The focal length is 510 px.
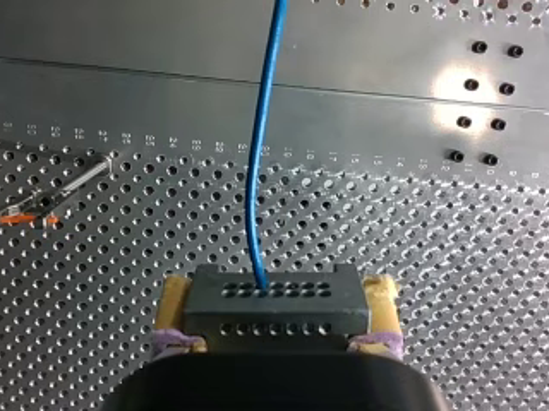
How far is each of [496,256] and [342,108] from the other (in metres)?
0.202

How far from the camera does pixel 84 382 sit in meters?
0.514

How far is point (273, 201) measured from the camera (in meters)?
0.464

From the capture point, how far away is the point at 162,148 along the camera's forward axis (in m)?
0.449

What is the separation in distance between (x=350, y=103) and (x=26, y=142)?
0.279m

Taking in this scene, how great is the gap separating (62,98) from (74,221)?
0.357ft

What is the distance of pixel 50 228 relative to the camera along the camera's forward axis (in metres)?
0.467

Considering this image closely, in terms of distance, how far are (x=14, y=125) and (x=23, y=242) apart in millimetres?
106

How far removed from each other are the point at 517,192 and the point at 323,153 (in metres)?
0.178

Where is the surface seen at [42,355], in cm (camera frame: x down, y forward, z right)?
(14.8, 50.6, -22.9)

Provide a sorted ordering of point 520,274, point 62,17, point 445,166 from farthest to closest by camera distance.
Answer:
point 520,274
point 445,166
point 62,17

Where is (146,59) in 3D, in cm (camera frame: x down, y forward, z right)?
(-12.0, 42.8, -10.5)

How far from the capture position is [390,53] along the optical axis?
430 millimetres

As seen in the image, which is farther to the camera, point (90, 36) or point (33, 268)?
point (33, 268)

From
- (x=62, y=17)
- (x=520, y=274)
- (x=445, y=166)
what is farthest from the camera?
(x=520, y=274)

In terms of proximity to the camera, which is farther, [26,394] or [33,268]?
[26,394]

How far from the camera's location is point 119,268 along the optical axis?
48.0 centimetres

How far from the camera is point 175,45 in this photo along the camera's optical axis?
1.396 ft

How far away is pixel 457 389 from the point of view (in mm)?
524

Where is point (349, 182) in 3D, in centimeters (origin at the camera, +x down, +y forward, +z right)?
(-2.1, 46.3, 6.7)

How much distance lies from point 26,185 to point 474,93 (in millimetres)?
394

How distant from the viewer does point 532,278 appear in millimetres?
490

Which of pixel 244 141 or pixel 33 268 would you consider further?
pixel 33 268
